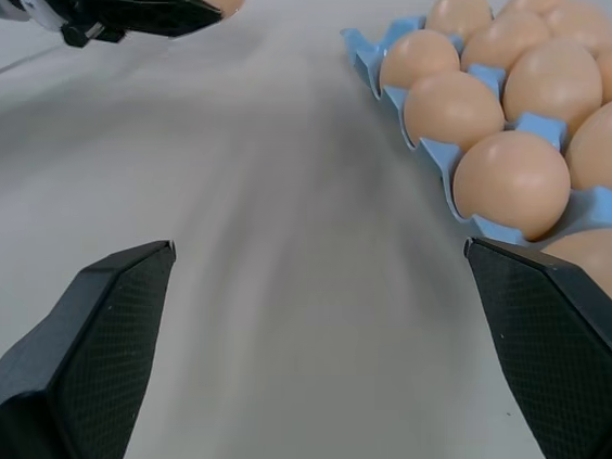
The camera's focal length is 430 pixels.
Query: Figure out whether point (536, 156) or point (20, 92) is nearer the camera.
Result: point (536, 156)
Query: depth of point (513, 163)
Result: 6.0 inches
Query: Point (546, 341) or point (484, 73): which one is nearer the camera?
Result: point (546, 341)
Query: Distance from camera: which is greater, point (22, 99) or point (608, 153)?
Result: point (22, 99)
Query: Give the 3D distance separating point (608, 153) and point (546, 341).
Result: 4.7 inches
